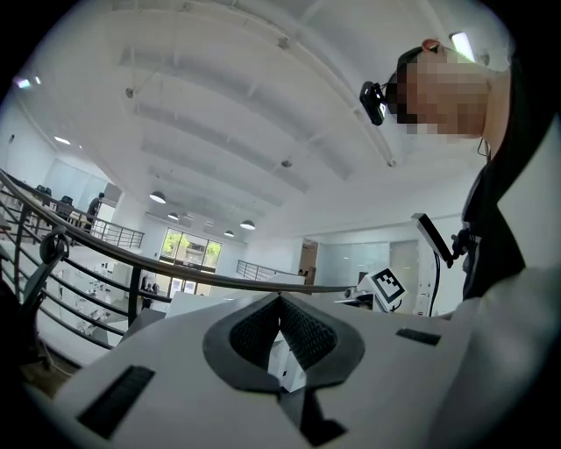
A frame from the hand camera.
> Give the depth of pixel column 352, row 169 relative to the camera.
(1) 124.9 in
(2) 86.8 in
1
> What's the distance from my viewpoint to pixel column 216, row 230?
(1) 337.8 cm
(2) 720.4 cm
2
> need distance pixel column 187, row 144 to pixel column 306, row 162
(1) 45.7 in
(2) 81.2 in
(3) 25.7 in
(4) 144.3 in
4
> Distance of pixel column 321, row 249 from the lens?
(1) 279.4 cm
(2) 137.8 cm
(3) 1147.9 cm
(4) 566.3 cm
4
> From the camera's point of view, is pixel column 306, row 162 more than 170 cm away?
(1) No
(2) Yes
2
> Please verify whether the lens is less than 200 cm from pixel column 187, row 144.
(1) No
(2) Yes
1
